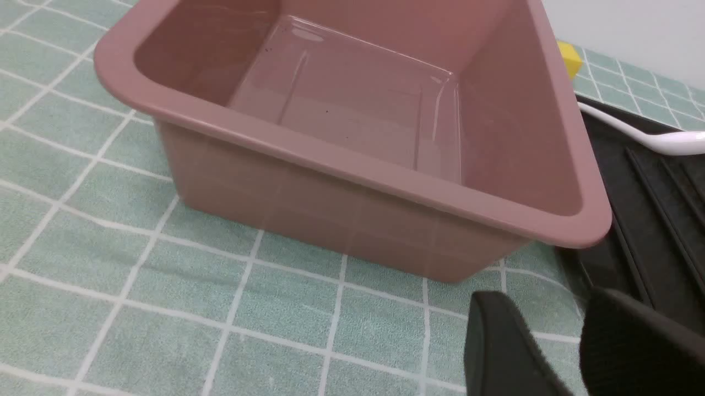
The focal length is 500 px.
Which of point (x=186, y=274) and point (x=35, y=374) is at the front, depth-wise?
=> Point (x=35, y=374)
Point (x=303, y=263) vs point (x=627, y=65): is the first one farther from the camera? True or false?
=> False
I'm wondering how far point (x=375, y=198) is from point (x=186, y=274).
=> 98 millimeters
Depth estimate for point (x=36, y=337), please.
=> 200 millimeters
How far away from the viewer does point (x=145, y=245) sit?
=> 242 millimeters
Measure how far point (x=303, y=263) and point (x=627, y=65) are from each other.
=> 546 millimeters
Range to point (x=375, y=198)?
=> 221 millimeters
